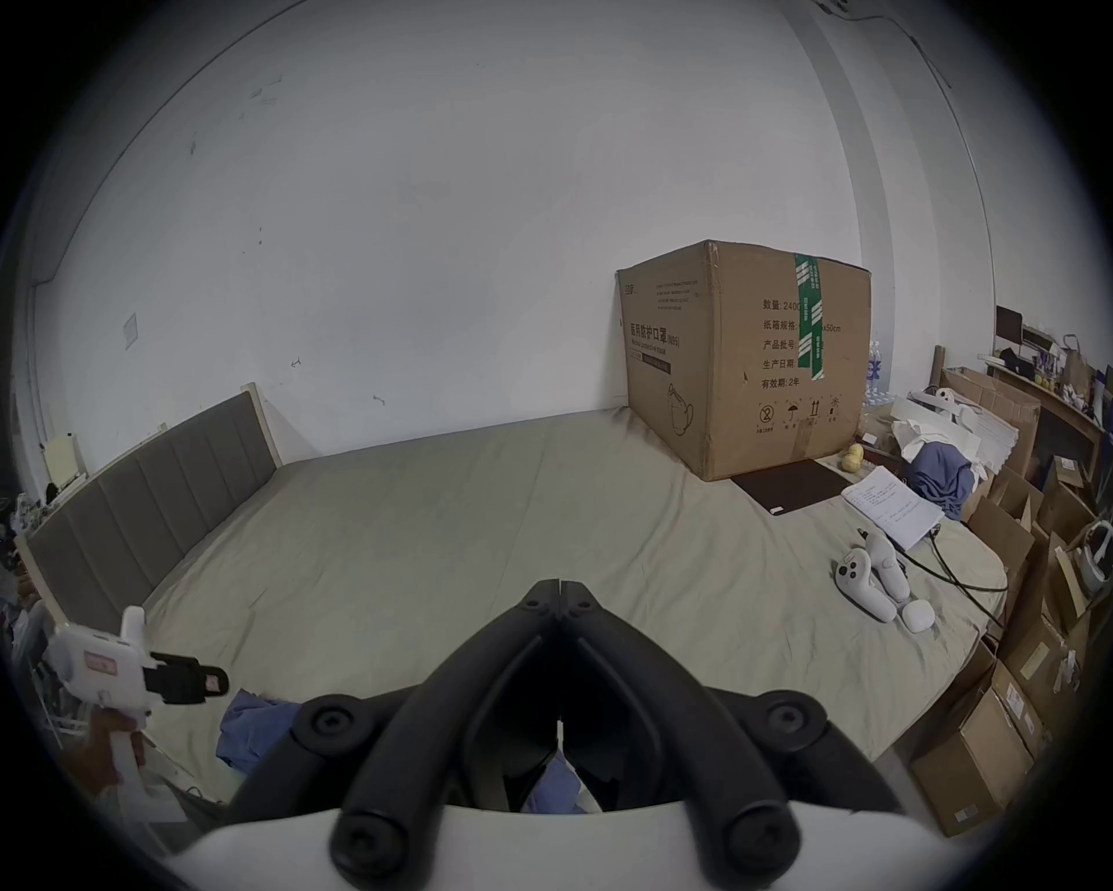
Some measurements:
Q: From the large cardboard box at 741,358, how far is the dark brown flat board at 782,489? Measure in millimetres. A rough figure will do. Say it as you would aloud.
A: two hundred ninety-two millimetres
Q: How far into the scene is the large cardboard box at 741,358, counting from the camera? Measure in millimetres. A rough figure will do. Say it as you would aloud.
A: five hundred seventy-two millimetres
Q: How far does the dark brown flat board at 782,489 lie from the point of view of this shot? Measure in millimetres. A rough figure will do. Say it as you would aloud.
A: five hundred ninety-five millimetres
